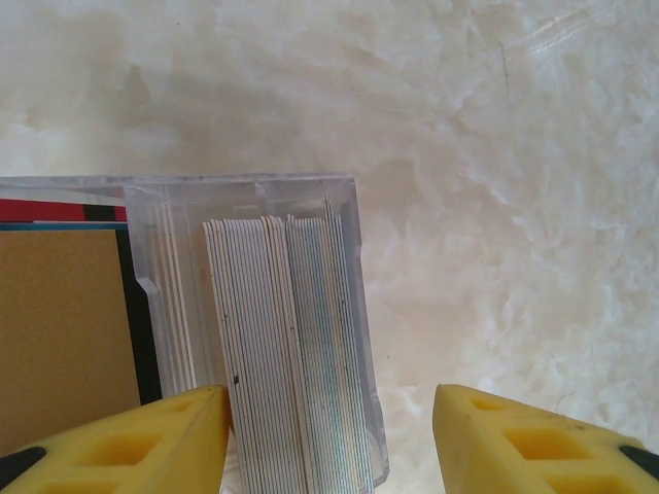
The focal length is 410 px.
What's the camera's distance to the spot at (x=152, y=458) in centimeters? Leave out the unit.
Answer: 6.1
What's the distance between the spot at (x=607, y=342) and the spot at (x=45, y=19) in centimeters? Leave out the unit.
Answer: 33.8
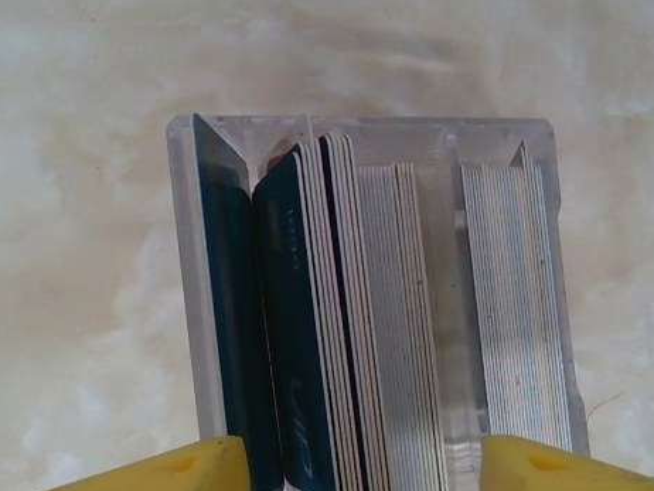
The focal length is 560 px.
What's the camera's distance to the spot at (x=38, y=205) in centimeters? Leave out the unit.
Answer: 16.8
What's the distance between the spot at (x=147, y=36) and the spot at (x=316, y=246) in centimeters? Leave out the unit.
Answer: 11.1
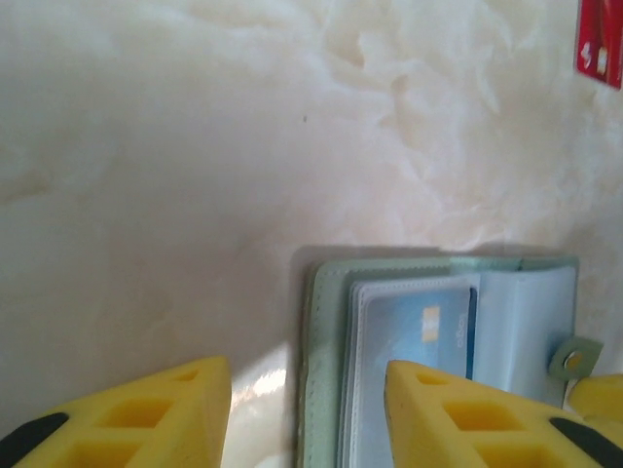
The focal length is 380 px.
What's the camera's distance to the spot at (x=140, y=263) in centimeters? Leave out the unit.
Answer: 8.3
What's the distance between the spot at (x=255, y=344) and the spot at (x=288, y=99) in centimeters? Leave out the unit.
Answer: 6.4
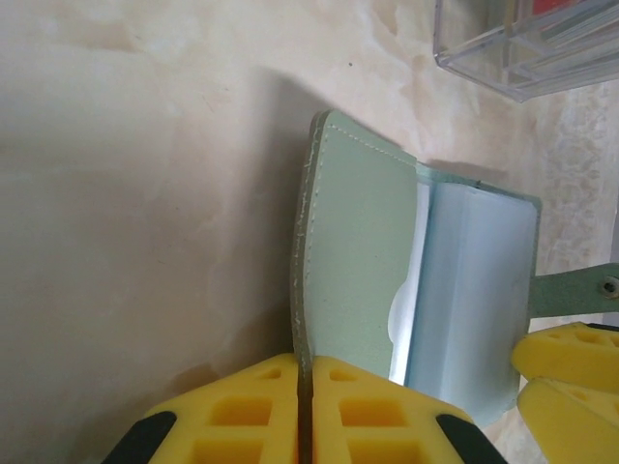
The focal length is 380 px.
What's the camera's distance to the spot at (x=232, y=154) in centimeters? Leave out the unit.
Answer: 8.4
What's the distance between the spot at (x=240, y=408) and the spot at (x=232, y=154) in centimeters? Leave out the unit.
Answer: 5.2
